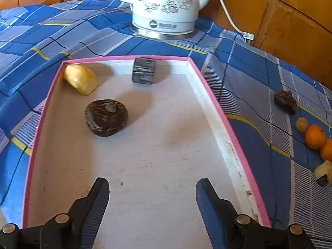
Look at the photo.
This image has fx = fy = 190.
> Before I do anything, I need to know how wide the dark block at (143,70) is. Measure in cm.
Something like 2.8 centimetres.
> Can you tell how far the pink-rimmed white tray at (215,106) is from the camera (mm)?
Estimated at 204 millimetres.
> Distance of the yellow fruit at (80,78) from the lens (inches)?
It's 8.7 inches away.
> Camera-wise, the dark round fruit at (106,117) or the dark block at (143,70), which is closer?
Closer: the dark round fruit
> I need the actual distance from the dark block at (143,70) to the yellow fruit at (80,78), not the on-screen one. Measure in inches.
About 3.2 inches.
